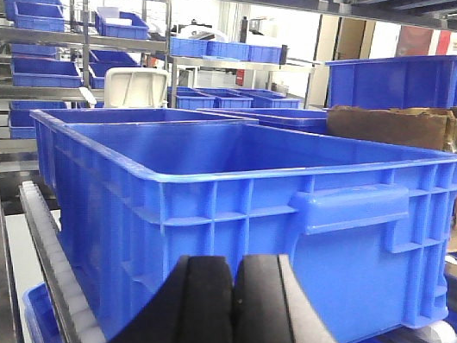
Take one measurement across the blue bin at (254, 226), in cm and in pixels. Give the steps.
True size ≈ 44.7 cm
Opposite edges: (62, 222), (449, 232)
Apparent size = √((449 - 62)² + (232 - 222)²) = 387 px
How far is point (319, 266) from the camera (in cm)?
33.2
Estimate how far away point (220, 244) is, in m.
0.280
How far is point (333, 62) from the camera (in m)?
1.259
